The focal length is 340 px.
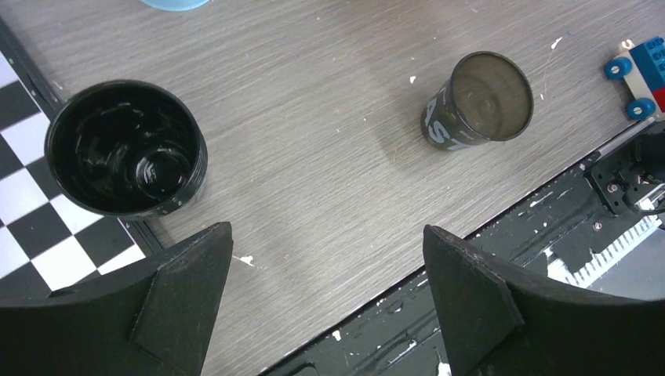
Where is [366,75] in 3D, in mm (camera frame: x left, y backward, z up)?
(-40, -393, 133)

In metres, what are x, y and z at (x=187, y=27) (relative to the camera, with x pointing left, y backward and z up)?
(0.154, -0.356, 0.172)

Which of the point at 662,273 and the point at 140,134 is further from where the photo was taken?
the point at 662,273

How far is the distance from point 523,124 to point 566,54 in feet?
0.801

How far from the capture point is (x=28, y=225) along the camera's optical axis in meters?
0.279

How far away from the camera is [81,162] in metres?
0.226

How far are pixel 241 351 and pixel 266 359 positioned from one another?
2.4 centimetres

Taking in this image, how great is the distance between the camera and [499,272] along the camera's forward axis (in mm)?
90

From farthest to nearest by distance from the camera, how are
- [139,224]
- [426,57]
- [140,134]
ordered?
1. [426,57]
2. [139,224]
3. [140,134]

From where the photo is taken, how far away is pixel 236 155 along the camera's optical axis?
346mm

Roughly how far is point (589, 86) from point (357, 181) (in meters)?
0.368

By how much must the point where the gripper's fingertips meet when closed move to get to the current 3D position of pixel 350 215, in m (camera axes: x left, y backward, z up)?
(-0.022, -0.213, -0.009)

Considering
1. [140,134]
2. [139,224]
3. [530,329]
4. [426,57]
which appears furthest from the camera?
[426,57]

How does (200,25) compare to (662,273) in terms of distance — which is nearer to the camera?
(200,25)

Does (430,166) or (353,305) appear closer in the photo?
(353,305)

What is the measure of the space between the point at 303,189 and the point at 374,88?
5.74 inches

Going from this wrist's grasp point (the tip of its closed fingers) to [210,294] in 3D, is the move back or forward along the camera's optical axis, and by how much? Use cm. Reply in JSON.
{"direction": "back", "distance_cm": 2.7}

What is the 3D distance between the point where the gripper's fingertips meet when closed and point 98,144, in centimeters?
19.6

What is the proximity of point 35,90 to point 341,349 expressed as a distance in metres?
0.370

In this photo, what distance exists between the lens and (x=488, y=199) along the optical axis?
402 mm

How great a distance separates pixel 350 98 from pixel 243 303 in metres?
0.246

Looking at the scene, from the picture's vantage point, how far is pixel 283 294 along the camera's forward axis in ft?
1.100

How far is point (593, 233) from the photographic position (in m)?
0.422

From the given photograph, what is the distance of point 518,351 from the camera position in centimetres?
7.3

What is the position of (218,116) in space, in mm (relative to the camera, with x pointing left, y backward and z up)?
(117, -348, 76)

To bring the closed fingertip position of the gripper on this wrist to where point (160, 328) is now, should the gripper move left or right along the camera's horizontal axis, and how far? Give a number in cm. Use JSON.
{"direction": "left", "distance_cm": 4.2}

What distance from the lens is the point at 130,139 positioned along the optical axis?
0.891 ft
